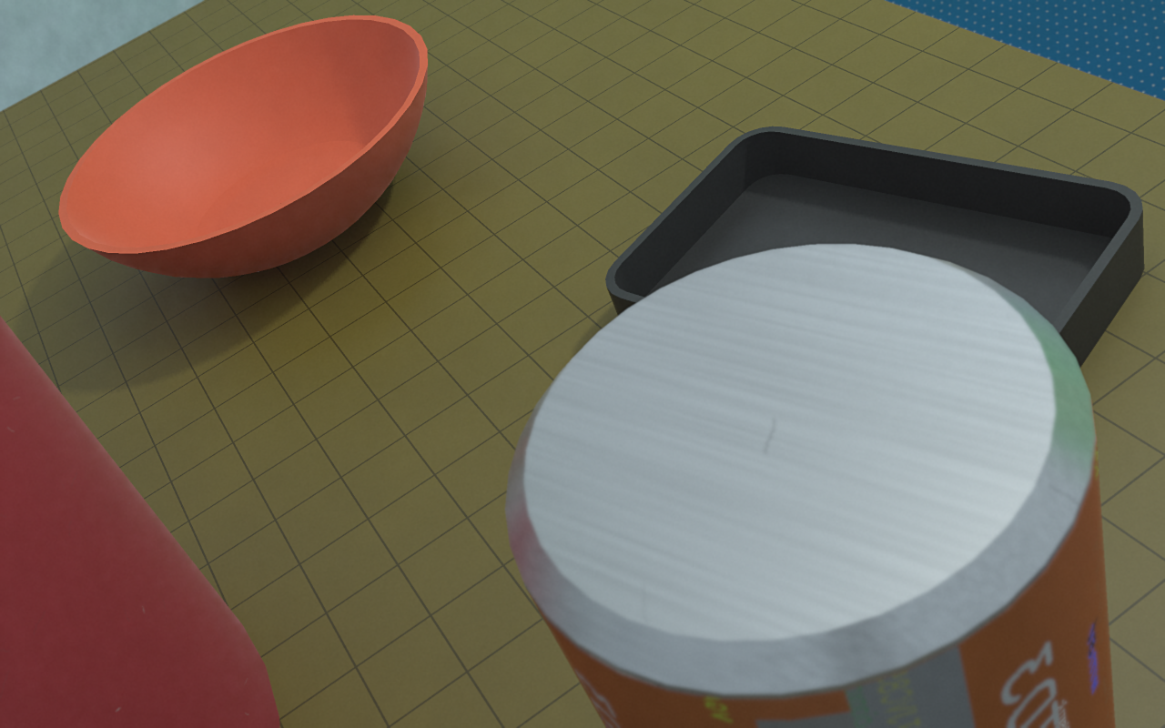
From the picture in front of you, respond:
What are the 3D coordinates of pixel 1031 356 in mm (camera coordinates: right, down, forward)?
(54, -1, 148)

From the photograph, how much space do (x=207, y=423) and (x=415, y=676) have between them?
135 mm

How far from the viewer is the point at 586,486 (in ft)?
0.510

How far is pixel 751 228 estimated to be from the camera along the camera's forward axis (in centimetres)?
36.1

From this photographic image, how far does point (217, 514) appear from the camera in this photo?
1.142ft

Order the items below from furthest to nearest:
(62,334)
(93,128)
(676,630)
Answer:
(93,128), (62,334), (676,630)

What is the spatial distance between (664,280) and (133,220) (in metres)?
0.214

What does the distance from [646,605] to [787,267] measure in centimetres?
5.8

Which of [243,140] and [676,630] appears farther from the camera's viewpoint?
[243,140]

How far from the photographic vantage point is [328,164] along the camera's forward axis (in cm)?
47.0

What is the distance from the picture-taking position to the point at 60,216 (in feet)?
1.403

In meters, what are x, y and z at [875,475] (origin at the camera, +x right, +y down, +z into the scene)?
(0.034, 0.013, 0.142)

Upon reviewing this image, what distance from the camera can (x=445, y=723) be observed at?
0.272 metres

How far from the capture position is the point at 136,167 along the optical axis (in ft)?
1.543

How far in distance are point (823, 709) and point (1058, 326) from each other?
0.170m

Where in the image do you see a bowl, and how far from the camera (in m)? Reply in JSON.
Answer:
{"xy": [253, 151], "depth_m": 0.488}

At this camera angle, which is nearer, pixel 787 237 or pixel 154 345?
pixel 787 237

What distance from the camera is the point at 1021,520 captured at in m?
0.133
